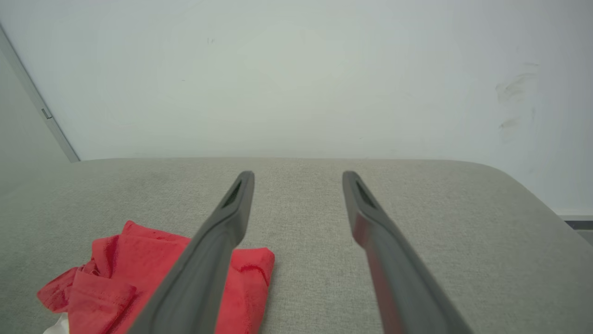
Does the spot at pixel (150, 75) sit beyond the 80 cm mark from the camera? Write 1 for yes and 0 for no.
0
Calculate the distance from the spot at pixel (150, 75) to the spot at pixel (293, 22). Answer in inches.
That's roughly 16.8 in.
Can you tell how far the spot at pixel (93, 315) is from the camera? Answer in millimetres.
Approximately 190 mm.
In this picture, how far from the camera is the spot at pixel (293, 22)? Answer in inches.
20.4 in, roughly.
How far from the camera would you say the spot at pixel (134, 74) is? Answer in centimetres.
Its depth is about 64.0 cm.
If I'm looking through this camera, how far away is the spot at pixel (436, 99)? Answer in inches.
Estimated at 21.7 in.
